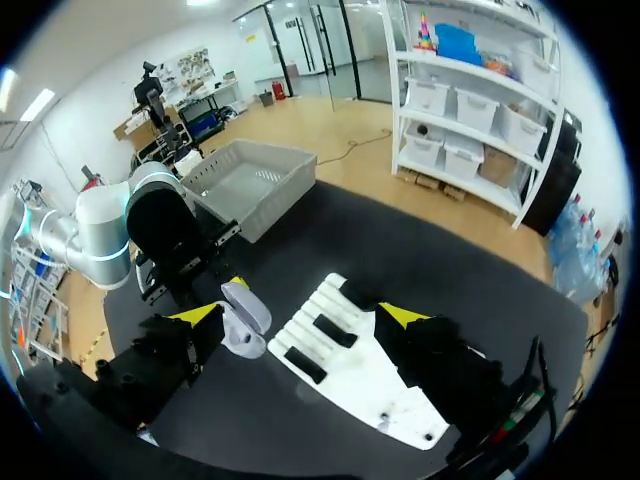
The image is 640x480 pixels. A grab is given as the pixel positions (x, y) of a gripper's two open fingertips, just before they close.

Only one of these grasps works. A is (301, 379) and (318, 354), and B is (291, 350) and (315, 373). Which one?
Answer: A

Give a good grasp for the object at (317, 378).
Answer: [[297, 376], [317, 354]]

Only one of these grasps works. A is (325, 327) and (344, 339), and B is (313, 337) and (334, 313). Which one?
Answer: B

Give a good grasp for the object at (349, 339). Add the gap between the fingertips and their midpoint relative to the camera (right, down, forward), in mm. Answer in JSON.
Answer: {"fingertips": [[326, 345], [344, 322]], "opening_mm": 42, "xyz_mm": [39, 139, 267]}

